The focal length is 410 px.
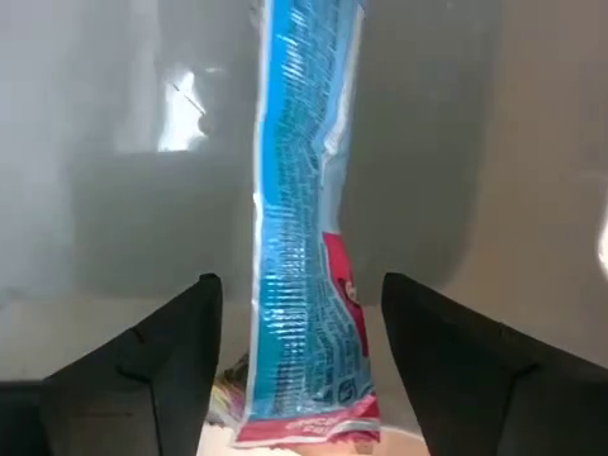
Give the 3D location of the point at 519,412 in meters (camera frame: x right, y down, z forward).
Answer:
(0.030, 0.026, 0.060)

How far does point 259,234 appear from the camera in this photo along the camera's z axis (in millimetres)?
80

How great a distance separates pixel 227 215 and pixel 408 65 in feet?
0.242

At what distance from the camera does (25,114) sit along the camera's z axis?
0.122m

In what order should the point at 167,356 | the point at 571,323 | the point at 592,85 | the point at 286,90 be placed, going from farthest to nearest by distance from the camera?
the point at 571,323 > the point at 592,85 > the point at 286,90 > the point at 167,356

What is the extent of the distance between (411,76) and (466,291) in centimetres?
7.4

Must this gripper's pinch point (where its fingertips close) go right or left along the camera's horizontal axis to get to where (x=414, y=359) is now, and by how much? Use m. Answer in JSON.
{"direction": "right", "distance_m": 0.021}

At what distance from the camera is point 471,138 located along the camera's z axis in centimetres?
13.2

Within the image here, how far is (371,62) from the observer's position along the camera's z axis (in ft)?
0.420

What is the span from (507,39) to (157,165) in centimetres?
11.3

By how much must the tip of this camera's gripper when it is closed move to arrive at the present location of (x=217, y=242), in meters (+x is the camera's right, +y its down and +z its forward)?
(-0.031, -0.013, 0.027)

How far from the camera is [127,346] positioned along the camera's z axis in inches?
2.56

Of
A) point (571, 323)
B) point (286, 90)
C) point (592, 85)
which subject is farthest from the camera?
point (571, 323)

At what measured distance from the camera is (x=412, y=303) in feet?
0.297

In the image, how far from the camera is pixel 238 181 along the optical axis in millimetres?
133

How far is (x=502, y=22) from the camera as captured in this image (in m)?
0.125

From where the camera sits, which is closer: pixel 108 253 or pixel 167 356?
pixel 167 356

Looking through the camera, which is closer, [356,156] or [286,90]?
[286,90]

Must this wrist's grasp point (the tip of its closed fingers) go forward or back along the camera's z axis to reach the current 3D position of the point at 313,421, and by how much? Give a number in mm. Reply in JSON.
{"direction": "back", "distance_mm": 18}

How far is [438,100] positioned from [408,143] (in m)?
0.016

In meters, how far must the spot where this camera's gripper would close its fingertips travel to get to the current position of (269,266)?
0.031

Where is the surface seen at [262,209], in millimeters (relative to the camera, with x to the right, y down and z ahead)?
(-8, -4, 80)

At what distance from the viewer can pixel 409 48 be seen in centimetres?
12.8

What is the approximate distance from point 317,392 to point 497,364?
0.040 metres

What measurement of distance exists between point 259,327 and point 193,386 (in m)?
0.017

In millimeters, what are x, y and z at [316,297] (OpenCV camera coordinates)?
(2, 15, 88)

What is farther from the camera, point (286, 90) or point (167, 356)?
point (286, 90)
